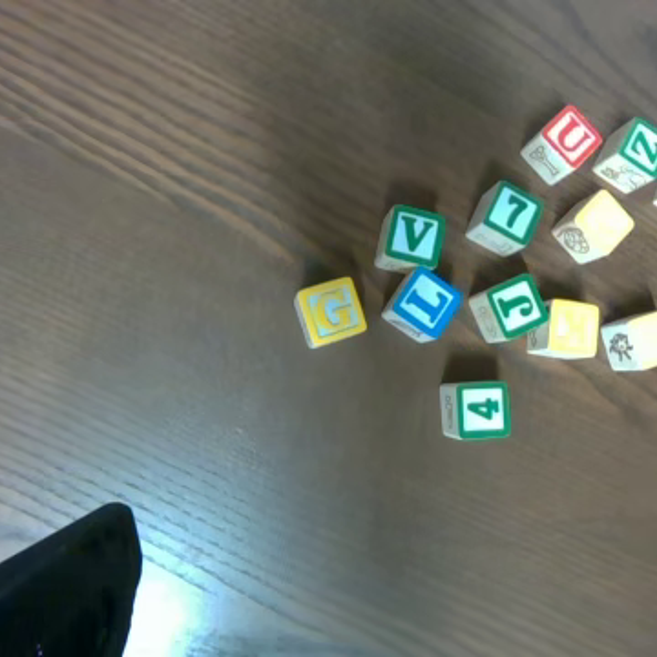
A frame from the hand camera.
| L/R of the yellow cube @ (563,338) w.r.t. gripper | right |
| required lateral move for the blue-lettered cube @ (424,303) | right |
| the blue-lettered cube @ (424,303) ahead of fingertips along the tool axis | 9 in |
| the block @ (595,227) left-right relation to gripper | right |
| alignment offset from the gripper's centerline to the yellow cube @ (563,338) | right by 4 in and down by 3 in |
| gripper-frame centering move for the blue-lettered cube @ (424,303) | right by 1 in and down by 2 in |
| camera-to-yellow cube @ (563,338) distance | 13 in |
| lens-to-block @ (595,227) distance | 14 in |
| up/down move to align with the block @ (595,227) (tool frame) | down by 1 in |
